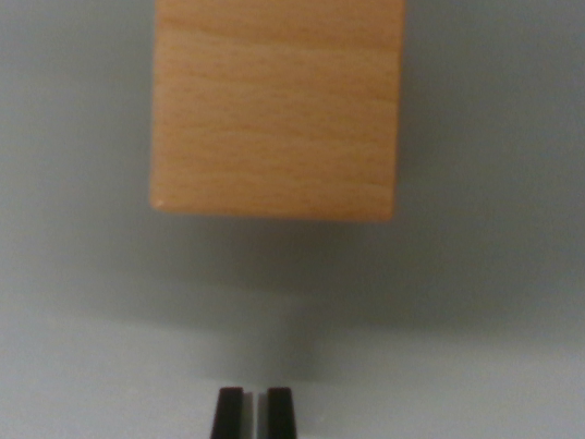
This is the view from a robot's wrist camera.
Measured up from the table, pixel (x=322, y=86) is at 43 mm.
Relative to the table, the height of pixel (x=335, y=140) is 43 mm.
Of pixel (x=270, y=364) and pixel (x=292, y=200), pixel (x=270, y=364) is lower.
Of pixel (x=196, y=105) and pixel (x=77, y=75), pixel (x=196, y=105) is higher.
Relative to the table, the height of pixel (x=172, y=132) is 41 mm.
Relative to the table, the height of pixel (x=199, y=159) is 42 mm.
